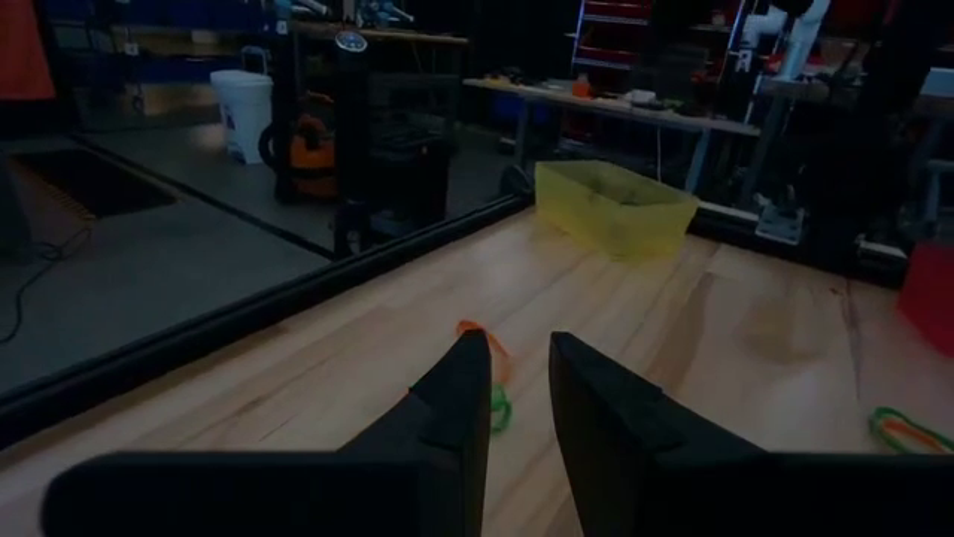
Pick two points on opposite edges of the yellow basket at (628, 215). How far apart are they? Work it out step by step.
Physical size ~ 19.5 cm
Edge pixels: (537, 180), (684, 239)
Size in pixels = sqrt((684 - 537)**2 + (239 - 180)**2) = 158 px
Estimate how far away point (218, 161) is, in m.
3.490
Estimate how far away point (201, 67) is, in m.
3.947
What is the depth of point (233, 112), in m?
3.317
